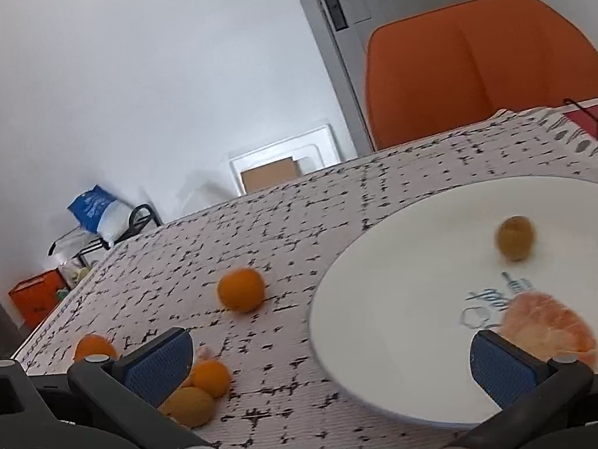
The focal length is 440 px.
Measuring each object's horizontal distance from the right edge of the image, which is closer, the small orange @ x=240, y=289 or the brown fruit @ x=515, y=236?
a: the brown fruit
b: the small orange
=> a
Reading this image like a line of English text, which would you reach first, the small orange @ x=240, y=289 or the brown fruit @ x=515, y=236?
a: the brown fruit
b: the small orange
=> b
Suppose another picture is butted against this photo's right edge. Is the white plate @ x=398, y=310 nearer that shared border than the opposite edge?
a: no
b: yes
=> b
